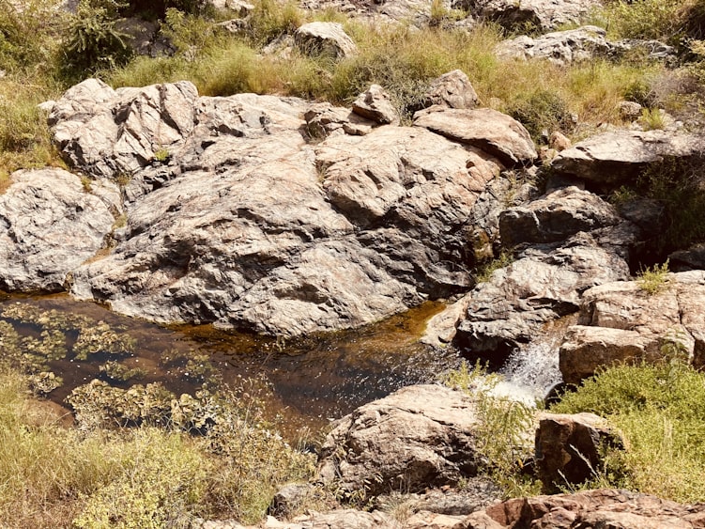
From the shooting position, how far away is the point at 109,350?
22.8 ft

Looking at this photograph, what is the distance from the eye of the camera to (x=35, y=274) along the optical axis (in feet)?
27.3

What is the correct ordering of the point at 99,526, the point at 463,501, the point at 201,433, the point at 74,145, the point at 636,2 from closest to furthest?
the point at 99,526 → the point at 463,501 → the point at 201,433 → the point at 74,145 → the point at 636,2

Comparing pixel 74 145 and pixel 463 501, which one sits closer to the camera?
pixel 463 501

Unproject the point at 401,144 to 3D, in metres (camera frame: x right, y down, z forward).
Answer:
(0.81, -1.99, 9.06)

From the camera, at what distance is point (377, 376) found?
6.60 meters

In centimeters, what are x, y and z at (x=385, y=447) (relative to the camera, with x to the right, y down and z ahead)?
(29, 158, 473)

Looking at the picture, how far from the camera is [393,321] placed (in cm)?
757

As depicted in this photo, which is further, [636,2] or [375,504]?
[636,2]

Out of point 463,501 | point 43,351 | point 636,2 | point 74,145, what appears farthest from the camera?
point 636,2

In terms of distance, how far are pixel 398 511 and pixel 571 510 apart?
5.18ft

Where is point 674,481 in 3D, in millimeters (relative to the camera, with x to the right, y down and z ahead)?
(2113, 1422, 3533)

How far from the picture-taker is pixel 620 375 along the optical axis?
490 cm

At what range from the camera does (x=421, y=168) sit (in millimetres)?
8579

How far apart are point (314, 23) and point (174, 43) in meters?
3.45

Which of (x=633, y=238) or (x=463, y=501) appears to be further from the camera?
(x=633, y=238)

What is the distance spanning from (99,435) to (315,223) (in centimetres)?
432

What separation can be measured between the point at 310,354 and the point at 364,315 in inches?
39.7

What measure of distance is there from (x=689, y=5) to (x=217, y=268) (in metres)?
11.6

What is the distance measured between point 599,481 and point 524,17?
13.3 metres

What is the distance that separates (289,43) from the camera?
12929mm

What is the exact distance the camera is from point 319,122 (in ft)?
32.7

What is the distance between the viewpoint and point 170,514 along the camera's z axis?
3869 millimetres
